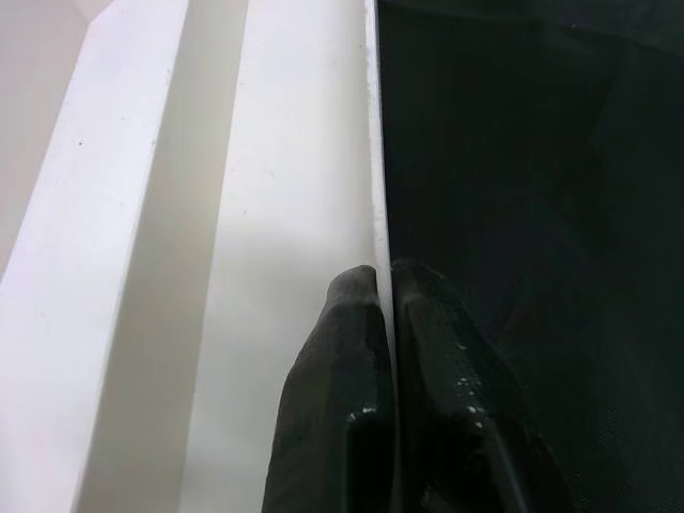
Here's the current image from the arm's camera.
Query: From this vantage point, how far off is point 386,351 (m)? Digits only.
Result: 0.066
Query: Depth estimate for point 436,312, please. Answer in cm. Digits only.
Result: 6.9
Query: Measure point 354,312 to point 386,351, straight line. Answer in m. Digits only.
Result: 0.009
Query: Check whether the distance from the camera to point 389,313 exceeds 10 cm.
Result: no
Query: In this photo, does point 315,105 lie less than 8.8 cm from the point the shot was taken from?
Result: no
